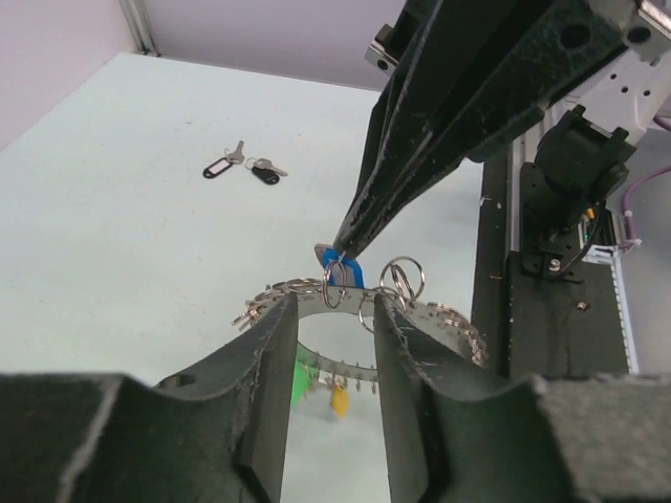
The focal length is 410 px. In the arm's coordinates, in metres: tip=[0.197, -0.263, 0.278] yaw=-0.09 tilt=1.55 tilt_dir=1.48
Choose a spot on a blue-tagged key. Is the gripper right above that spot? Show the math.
Blue-tagged key: at (327, 256)
Going straight down, the gripper lands at: (338, 463)
Offset right in the image ~ -0.004 m
Offset up in the image ~ 0.040 m
Image right, in the arm's axes = (cos(yaw), sin(yaw)) = (cos(-0.09), sin(-0.09)) = (0.996, -0.090)
Image up, in the arm's axes = (-sin(yaw), cos(yaw)) = (0.090, 0.996)
Move = offset right * image right + offset up * image up = -0.004 * (0.996, -0.090) + 0.040 * (0.090, 0.996) = (0.000, 0.040) m
Target = tip + move = (0.197, -0.263) + (0.000, 0.040) = (0.197, -0.223) m
Length of the move = sqrt(0.000**2 + 0.040**2) = 0.040 m
Lined up (within 0.02 m)? 0.040 >= 0.02, so no
